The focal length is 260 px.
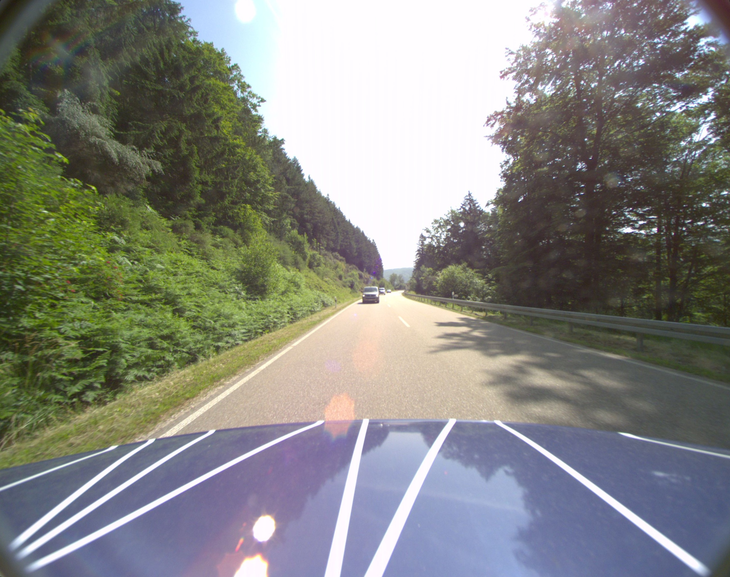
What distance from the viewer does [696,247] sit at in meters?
27.2

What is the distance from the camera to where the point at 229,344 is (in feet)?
26.6

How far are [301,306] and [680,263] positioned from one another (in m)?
45.8

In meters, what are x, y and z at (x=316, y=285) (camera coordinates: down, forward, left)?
(-0.70, 32.08, 6.24)

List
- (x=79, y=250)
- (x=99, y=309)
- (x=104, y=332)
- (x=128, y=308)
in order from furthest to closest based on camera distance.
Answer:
(x=128, y=308)
(x=99, y=309)
(x=79, y=250)
(x=104, y=332)

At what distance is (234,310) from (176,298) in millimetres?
2867

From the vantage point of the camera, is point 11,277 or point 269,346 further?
point 269,346

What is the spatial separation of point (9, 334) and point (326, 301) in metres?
22.6

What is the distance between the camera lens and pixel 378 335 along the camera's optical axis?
936 centimetres

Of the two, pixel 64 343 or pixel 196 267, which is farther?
pixel 196 267

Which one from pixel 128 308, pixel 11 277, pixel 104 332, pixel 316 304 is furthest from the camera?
pixel 316 304

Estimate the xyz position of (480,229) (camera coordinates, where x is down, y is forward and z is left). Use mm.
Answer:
(-14736, 61208, -27140)

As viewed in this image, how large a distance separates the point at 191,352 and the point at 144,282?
2.85 metres

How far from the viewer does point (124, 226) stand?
9105 mm

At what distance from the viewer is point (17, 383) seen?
3.64m

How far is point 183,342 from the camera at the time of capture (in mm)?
6479

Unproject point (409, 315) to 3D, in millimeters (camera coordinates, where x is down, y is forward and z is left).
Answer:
(1489, 15843, -2642)

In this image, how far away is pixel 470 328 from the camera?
35.3 feet

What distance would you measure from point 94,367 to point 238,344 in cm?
473

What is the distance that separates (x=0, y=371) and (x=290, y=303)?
13.2 m

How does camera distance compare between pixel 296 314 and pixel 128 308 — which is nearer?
pixel 128 308

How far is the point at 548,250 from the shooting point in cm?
2661

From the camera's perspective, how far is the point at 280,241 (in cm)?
3513
